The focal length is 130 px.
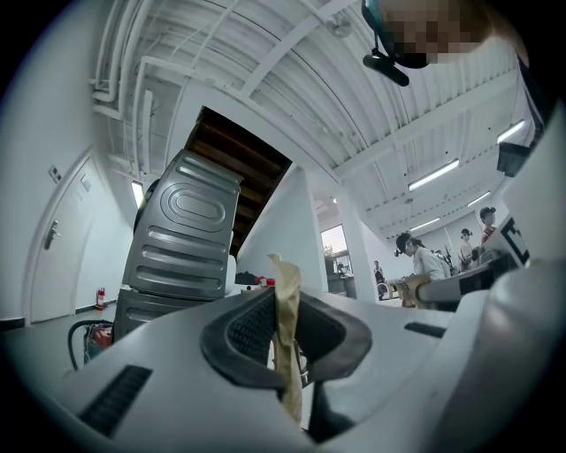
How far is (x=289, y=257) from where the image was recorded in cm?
146.3

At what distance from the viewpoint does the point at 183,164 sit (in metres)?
0.643

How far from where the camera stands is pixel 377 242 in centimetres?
485.9

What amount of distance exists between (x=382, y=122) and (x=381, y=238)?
17.494 feet

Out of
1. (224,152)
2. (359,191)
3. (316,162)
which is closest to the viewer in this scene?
(224,152)

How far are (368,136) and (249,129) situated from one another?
1621mm

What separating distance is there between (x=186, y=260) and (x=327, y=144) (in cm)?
204.0

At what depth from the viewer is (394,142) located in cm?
126.2

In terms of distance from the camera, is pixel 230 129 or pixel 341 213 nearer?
pixel 230 129

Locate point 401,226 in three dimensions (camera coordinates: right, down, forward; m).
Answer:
(4.814, 0.028, 4.367)

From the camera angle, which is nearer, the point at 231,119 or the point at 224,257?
the point at 224,257

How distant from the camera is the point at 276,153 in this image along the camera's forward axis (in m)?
1.739

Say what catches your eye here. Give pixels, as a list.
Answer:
- tan toothbrush (285, 282)

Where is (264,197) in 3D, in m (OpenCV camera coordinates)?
(-0.268, -0.408, 1.935)

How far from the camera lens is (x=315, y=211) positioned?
4.843 feet

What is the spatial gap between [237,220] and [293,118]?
161.4 cm

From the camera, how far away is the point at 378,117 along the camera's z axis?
1.224 meters

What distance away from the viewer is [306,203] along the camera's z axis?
4.996ft
